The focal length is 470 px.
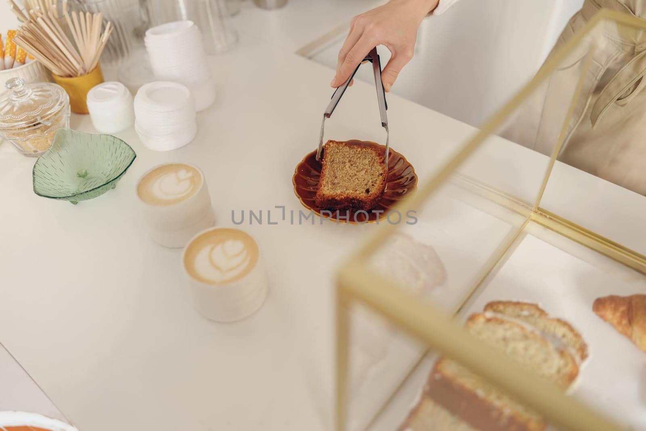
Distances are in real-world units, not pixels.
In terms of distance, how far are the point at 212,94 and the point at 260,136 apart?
0.54ft

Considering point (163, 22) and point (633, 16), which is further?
point (163, 22)

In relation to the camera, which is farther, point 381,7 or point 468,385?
point 381,7

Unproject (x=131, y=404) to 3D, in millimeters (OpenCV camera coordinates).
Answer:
(-228, 225, 562)

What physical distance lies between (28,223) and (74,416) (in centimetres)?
37

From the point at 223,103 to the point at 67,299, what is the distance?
52cm

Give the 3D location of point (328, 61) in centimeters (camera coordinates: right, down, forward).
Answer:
(1, -40, 123)

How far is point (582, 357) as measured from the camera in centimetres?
48

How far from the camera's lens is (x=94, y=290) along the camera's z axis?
2.22ft

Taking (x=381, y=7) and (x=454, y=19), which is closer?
(x=381, y=7)

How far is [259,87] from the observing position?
41.5 inches

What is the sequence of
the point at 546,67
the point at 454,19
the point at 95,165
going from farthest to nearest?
the point at 454,19 > the point at 95,165 > the point at 546,67

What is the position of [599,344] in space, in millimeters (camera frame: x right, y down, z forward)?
(297, 138, 506)

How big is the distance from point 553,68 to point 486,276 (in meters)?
0.24

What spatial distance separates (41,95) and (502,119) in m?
0.84

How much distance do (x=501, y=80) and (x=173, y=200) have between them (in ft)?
4.50

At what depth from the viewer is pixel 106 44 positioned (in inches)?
41.7

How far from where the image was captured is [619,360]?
1.63ft

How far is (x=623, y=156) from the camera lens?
743 millimetres

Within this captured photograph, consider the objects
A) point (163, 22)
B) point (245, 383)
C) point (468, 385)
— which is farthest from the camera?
point (163, 22)

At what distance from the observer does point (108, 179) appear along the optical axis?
0.78 meters

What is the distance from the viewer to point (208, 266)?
0.60 meters

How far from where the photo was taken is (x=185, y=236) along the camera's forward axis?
2.33 feet
